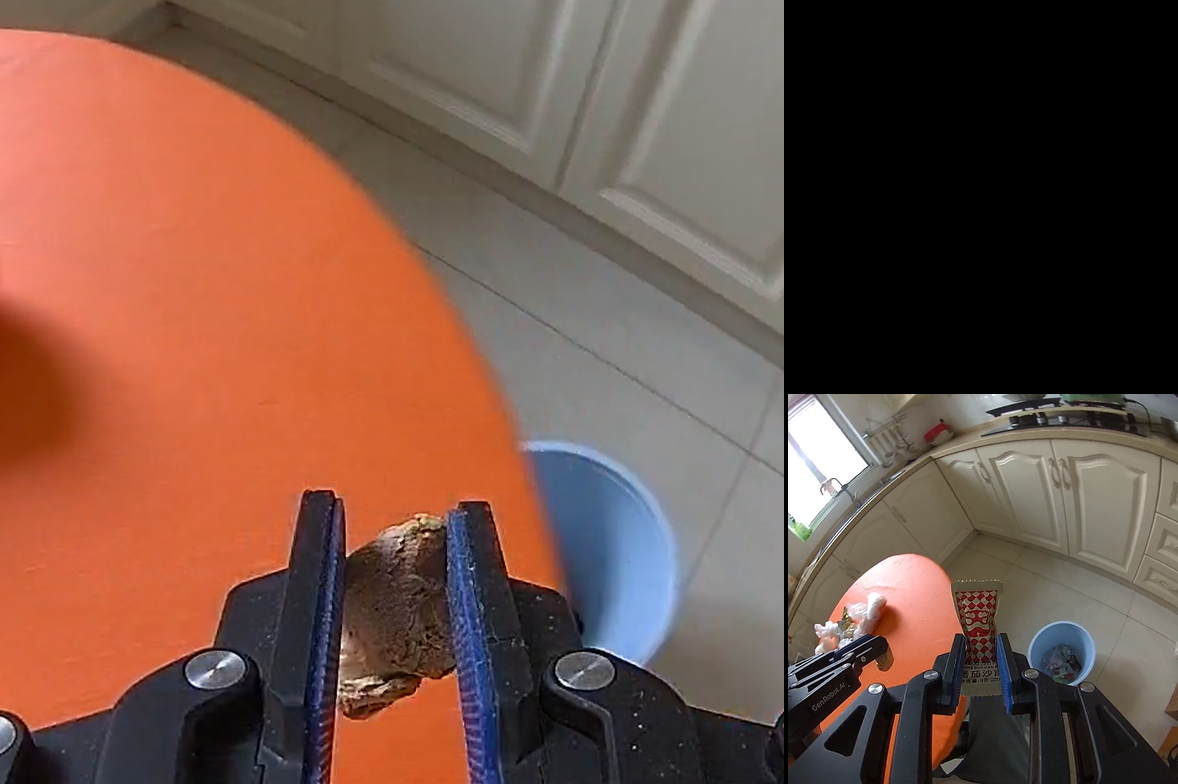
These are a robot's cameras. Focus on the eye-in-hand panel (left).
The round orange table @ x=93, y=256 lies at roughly 244 mm from the camera.
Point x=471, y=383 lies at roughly 231 mm from the camera.
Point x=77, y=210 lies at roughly 252 mm from the camera.
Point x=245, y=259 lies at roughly 247 mm from the camera.
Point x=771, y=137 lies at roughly 779 mm from the camera.
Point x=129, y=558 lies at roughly 200 mm from the camera.
